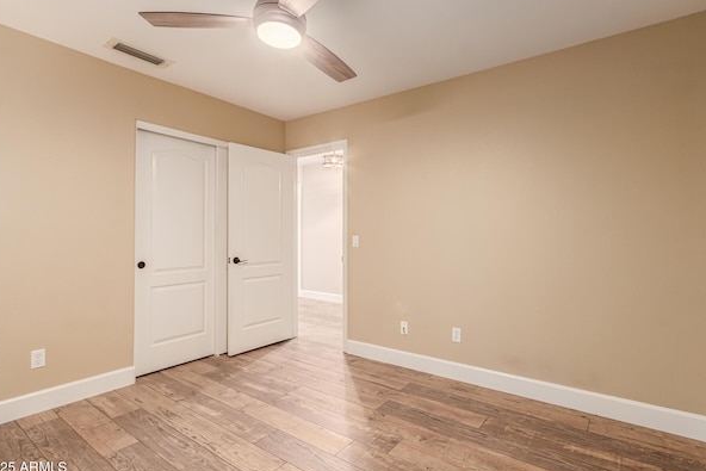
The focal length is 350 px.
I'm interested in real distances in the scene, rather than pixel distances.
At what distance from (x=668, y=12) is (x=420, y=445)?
300 centimetres

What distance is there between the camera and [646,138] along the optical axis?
2.23 m

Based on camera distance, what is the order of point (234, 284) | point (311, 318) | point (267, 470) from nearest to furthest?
1. point (267, 470)
2. point (234, 284)
3. point (311, 318)

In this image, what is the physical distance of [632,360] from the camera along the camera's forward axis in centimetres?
226

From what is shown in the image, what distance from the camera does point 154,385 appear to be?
2.91 m

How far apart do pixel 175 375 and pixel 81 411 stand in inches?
28.3

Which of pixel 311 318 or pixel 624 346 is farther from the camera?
pixel 311 318

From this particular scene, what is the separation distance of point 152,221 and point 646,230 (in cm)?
380

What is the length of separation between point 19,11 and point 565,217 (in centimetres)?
380

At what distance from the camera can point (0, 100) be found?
2362mm

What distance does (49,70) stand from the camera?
8.36 ft

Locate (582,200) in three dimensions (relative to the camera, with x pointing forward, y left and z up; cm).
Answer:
(245, -164, 25)

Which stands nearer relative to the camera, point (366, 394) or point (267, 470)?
point (267, 470)

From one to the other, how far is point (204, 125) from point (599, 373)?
3.89 m

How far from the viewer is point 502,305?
2.77 m

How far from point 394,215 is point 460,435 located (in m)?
1.91

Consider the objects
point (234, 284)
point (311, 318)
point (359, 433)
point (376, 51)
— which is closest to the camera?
point (359, 433)

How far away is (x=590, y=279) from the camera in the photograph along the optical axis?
242 cm

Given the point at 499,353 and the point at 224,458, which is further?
the point at 499,353

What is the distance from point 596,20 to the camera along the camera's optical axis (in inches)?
85.5

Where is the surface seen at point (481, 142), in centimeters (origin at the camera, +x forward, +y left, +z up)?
(288, -107, 77)

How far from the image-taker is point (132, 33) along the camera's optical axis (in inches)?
95.3

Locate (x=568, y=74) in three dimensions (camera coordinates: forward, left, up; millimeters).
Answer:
(2501, -1568, 1170)
